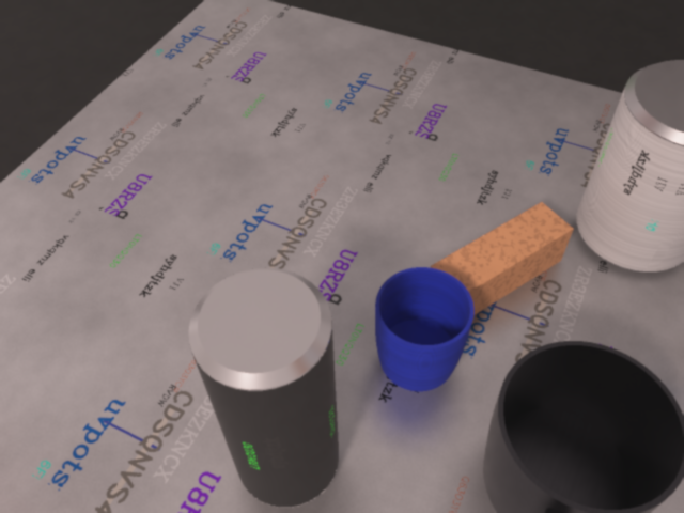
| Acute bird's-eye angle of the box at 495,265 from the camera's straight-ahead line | 57 deg |
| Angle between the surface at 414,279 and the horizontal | 90 deg |
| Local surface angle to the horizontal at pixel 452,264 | 0 deg |
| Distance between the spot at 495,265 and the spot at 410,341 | 65mm |
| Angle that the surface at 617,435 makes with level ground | 85 deg |
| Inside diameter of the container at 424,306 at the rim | 47mm |
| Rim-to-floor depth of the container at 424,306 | 45mm |
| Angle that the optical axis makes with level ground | 52 deg |
